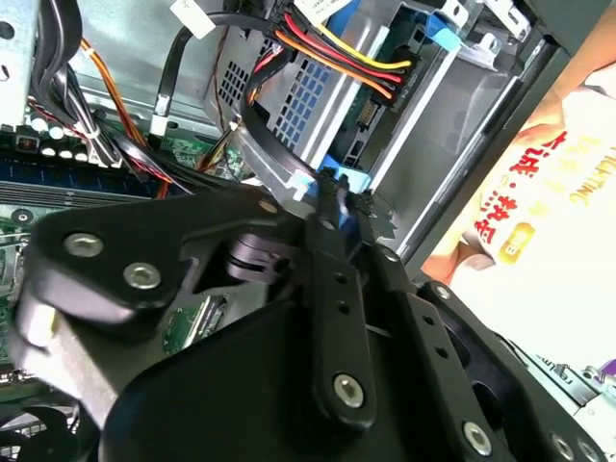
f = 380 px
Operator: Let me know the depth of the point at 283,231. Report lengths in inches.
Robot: 4.6 in, roughly.
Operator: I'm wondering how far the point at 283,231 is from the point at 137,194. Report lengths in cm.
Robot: I get 17.7 cm.
